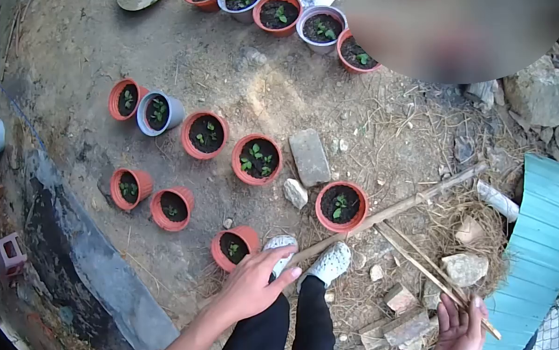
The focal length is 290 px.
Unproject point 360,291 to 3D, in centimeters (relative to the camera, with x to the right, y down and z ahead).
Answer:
(33.5, 48.2, 109.6)

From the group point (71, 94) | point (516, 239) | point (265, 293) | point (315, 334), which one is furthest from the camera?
point (71, 94)

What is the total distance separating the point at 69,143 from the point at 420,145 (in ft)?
5.515

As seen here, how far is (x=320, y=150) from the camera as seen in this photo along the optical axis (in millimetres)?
1036

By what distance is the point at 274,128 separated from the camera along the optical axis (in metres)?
1.085

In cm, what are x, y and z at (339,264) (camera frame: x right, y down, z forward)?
(22.8, 33.7, 103.9)

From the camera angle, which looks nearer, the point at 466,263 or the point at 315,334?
the point at 315,334

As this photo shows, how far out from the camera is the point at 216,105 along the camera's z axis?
1.112 m

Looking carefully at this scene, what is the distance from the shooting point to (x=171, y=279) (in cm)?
124.5

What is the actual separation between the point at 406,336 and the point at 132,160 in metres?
1.453

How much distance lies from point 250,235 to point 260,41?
0.761 metres

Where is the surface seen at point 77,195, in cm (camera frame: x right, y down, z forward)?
(-108.7, 5.9, 126.7)

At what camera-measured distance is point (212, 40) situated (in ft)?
3.595

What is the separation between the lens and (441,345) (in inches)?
13.05

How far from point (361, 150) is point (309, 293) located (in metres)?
0.556

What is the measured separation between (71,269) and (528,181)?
95.35 inches

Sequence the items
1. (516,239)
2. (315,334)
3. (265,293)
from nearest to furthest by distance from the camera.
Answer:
(265,293)
(315,334)
(516,239)

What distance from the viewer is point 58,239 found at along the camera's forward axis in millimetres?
1285

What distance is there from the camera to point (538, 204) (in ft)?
2.637

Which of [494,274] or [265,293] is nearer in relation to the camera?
[265,293]

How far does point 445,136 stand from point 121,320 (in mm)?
1760

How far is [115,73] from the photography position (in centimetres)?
118.4
